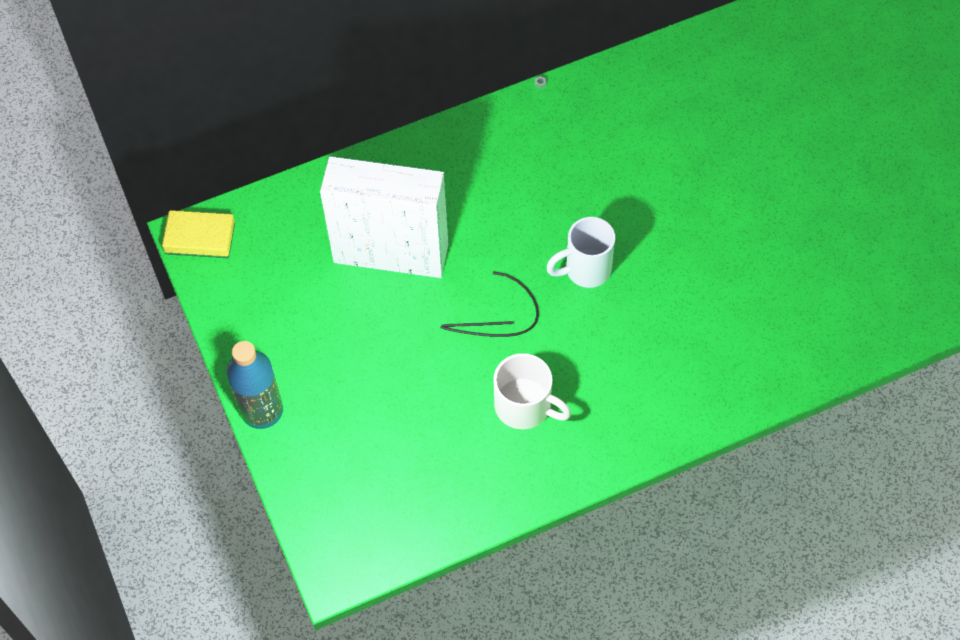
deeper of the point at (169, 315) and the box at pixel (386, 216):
the point at (169, 315)
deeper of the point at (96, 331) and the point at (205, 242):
the point at (96, 331)
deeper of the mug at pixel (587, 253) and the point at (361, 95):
the point at (361, 95)
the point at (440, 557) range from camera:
2.25 metres
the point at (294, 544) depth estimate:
2.26 metres
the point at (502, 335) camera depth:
2.40 metres
